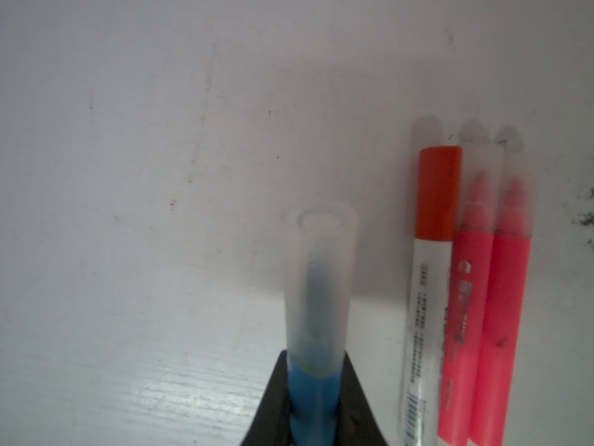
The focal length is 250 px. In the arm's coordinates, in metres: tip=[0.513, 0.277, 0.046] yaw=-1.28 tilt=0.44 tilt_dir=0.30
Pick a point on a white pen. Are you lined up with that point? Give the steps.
White pen: at (418, 328)
Spot straight below the gripper: (310, 362)
Offset right in the image ≈ 0.049 m
Offset up in the image ≈ 0.004 m
Image right, in the arm's axes = (cos(yaw), sin(yaw)) = (cos(-1.28), sin(-1.28)) = (0.287, -0.958)
Image up, in the arm's axes = (-sin(yaw), cos(yaw)) = (0.958, 0.287)
Move = offset right · image right + offset up · image up = 0.049 · (0.287, -0.958) + 0.004 · (0.958, 0.287) = (0.018, -0.046) m
Goal = tip + move = (0.513, 0.277) + (0.018, -0.046) = (0.531, 0.231) m
Distance to move = √(0.018² + (-0.046)²) = 0.049 m
Lined up (within 0.02 m)? 0.049 ≥ 0.02, so no
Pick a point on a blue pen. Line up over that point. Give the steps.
Blue pen: at (315, 398)
Spot straight below the gripper: (310, 362)
Offset right in the image ≈ 0.002 m
Offset up in the image ≈ 0.004 m
Image right, in the arm's axes = (cos(yaw), sin(yaw)) = (cos(-1.28), sin(-1.28)) = (0.287, -0.958)
Image up, in the arm's axes = (-sin(yaw), cos(yaw)) = (0.958, 0.287)
Move = offset right · image right + offset up · image up = 0.002 · (0.287, -0.958) + 0.004 · (0.958, 0.287) = (0.004, -0.001) m
Goal = tip + move = (0.513, 0.277) + (0.004, -0.001) = (0.517, 0.276) m
Distance to move = √(0.004² + (-0.001)²) = 0.004 m
Lined up before the move (within 0.02 m)? 0.004 < 0.02, so yes
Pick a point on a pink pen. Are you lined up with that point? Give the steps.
Pink pen: at (467, 309)
Spot straight below the gripper: (310, 362)
Offset right in the image ≈ 0.070 m
Offset up in the image ≈ 0.012 m
Image right, in the arm's axes = (cos(yaw), sin(yaw)) = (cos(-1.28), sin(-1.28)) = (0.287, -0.958)
Image up, in the arm's axes = (-sin(yaw), cos(yaw)) = (0.958, 0.287)
Move = offset right · image right + offset up · image up = 0.070 · (0.287, -0.958) + 0.012 · (0.958, 0.287) = (0.032, -0.064) m
Goal = tip + move = (0.513, 0.277) + (0.032, -0.064) = (0.545, 0.213) m
Distance to move = √(0.032² + (-0.064)²) = 0.072 m
Lined up (within 0.02 m)? 0.072 ≥ 0.02, so no
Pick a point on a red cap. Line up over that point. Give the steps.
Red cap: at (438, 188)
Spot straight below the gripper: (310, 362)
Offset right in the image ≈ 0.056 m
Offset up in the image ≈ 0.062 m
Image right, in the arm's axes = (cos(yaw), sin(yaw)) = (cos(-1.28), sin(-1.28)) = (0.287, -0.958)
Image up, in the arm's axes = (-sin(yaw), cos(yaw)) = (0.958, 0.287)
Move = offset right · image right + offset up · image up = 0.056 · (0.287, -0.958) + 0.062 · (0.958, 0.287) = (0.075, -0.036) m
Goal = tip + move = (0.513, 0.277) + (0.075, -0.036) = (0.588, 0.241) m
Distance to move = √(0.075² + (-0.036)²) = 0.083 m
Lined up before the move (within 0.02 m)? 0.083 ≥ 0.02, so no
